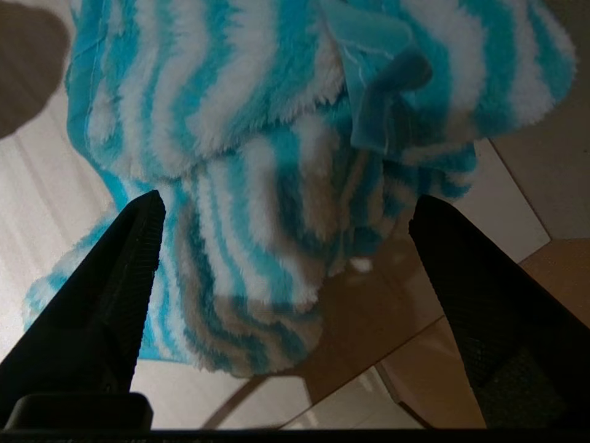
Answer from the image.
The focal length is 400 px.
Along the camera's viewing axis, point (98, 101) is 0.118 m out.
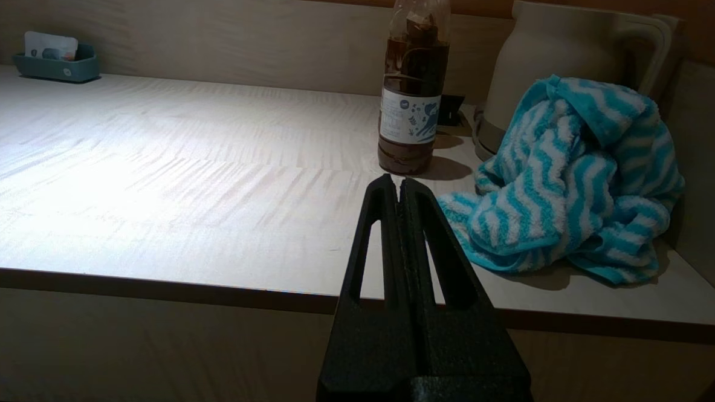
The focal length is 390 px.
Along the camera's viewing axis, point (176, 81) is 0.735 m out.
